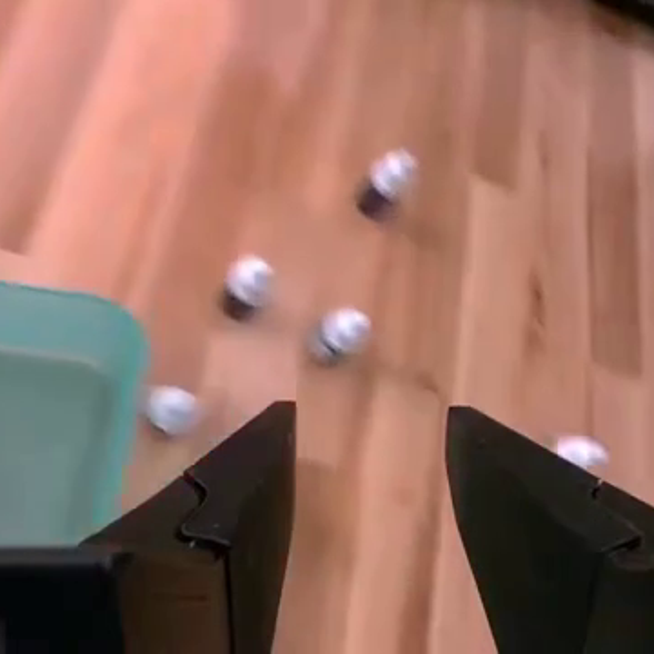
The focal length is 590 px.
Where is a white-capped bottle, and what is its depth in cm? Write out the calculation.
Location: (338, 338)
Endpoints: (339, 309), (339, 358)
Size in pixels = 358 − 309 = 49 px
Physical size ≈ 2.3 cm
Depth = focal length × physical size ÷ size in pixels = 590 × 2.3 ÷ 49 = 27.7 cm
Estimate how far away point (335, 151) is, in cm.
33.9
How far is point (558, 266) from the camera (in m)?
0.372
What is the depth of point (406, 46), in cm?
38.2
